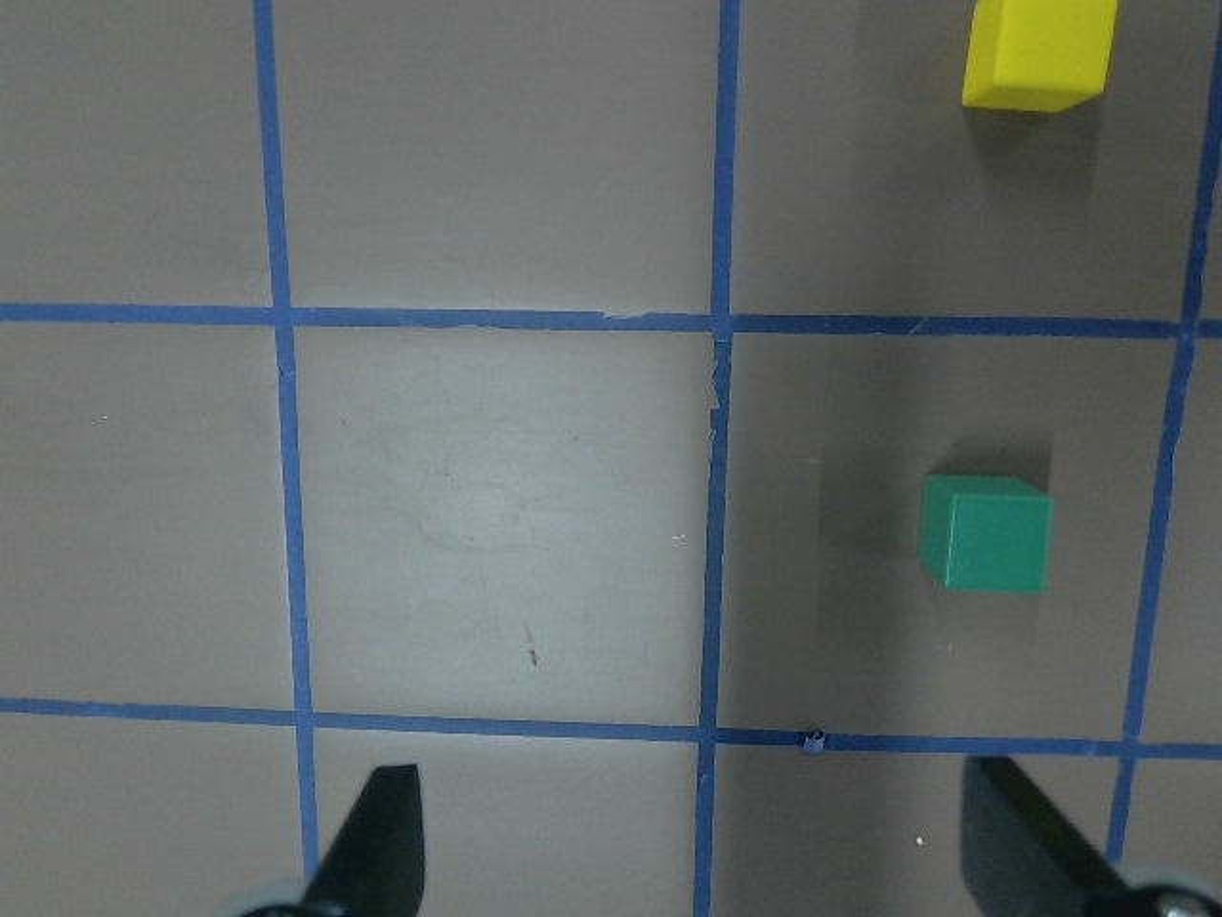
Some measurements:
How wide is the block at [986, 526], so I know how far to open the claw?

6.3 cm or so.

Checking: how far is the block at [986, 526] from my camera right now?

Maybe 43.3 cm.

